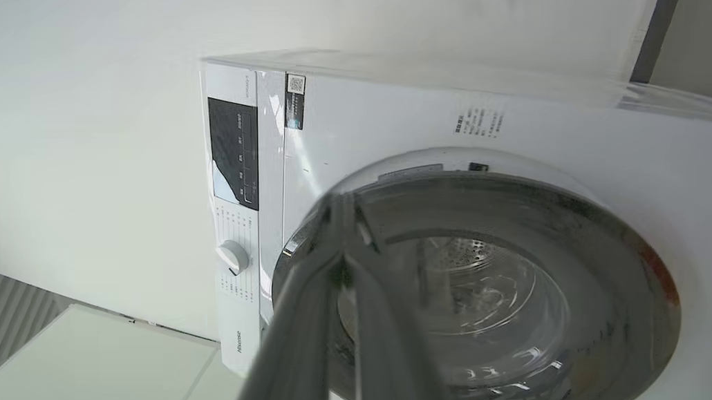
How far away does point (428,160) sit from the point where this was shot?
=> 42.2 centimeters
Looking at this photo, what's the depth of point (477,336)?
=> 56.6 centimeters
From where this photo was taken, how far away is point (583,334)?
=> 43.9 centimeters
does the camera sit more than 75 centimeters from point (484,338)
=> no
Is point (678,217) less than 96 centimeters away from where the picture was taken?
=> yes
